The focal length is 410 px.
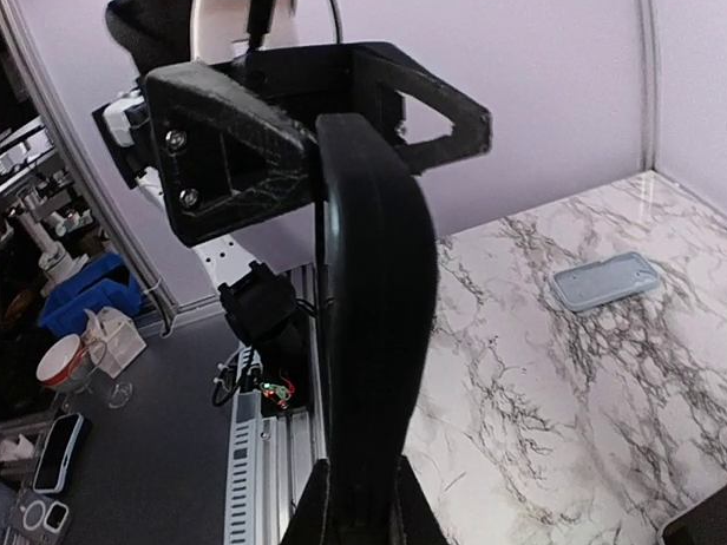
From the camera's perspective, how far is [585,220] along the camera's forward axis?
611 mm

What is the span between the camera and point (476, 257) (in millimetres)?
616

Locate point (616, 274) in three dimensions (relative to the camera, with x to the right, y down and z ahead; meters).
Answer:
(0.354, 0.003, 0.495)

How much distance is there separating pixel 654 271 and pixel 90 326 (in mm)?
956

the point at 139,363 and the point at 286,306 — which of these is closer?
the point at 286,306

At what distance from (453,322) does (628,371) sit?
23.4 cm

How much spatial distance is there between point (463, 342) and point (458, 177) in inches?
12.32

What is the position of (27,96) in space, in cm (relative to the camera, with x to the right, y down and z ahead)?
(-65.3, -34.4, 55.1)

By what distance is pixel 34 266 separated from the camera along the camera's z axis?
2457 mm

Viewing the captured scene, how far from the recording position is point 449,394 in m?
0.442

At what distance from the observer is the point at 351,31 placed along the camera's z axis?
525 mm

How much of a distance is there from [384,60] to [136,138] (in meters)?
0.197

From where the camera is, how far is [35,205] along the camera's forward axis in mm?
649

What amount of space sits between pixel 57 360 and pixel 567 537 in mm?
805

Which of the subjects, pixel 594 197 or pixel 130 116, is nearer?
pixel 130 116

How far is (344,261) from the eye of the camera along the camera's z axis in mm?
47

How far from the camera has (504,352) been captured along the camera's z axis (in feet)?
1.523

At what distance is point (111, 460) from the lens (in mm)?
478

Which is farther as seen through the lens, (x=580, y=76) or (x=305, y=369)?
(x=580, y=76)

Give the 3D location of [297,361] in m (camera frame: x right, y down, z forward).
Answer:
(-0.087, 0.119, 0.530)

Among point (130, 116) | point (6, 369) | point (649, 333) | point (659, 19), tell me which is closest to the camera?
point (130, 116)

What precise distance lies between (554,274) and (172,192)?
0.513 m

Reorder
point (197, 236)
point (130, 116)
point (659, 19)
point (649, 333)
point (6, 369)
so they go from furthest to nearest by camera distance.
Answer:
point (6, 369) → point (659, 19) → point (649, 333) → point (130, 116) → point (197, 236)
